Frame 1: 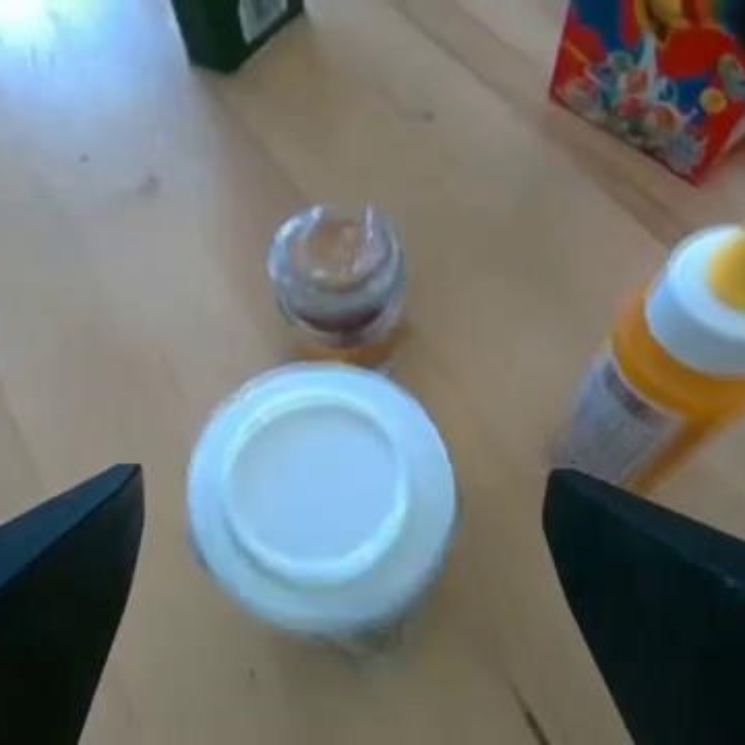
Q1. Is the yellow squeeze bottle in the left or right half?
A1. Right.

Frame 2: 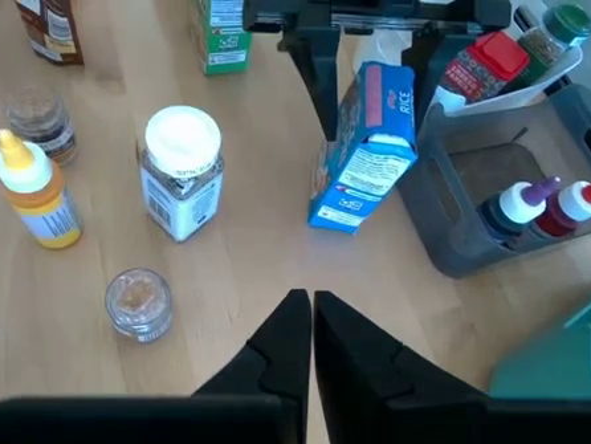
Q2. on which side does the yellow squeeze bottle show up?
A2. Left.

